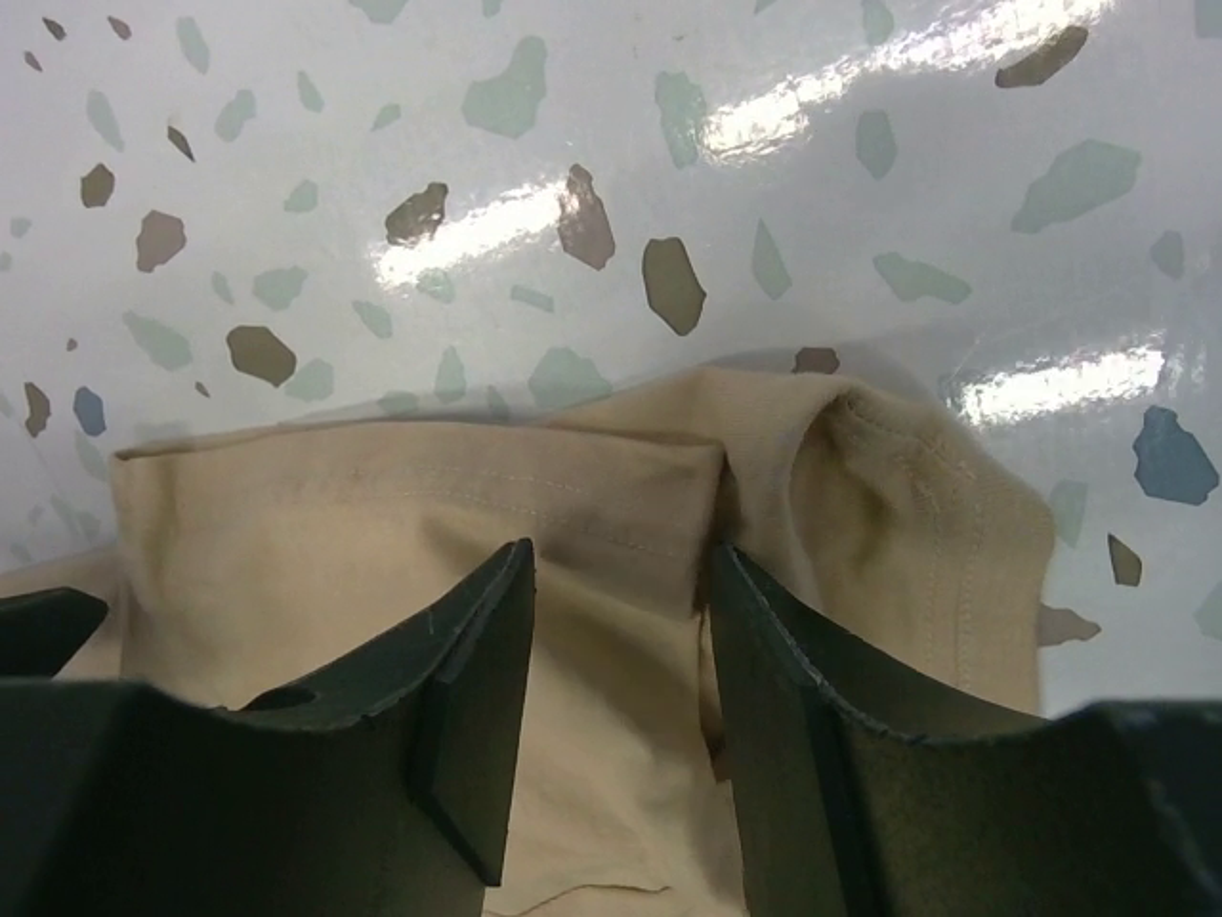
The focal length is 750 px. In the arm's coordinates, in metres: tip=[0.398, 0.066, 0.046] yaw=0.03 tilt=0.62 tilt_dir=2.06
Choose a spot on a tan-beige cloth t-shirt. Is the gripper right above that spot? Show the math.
Tan-beige cloth t-shirt: pixel (277, 545)
Going straight down, the gripper lands at: (626, 550)
Offset right in the picture: about -0.090 m
Offset up in the picture: about -0.012 m
Picture right, in the arm's axes = (cos(yaw), sin(yaw)) = (cos(0.03), sin(0.03)) = (1.000, 0.030)
Picture up, in the arm's axes = (-sin(yaw), cos(yaw)) = (-0.030, 1.000)
Move = offset right * picture right + offset up * picture up = -0.090 * (1.000, 0.030) + (-0.012) * (-0.030, 1.000) = (-0.090, -0.015) m
New position = tip + move = (0.398, 0.066) + (-0.090, -0.015) = (0.308, 0.051) m
Distance to move = sqrt((-0.090)^2 + (-0.015)^2) = 0.091 m
Lined up (within 0.02 m)? 0.091 >= 0.02, so no
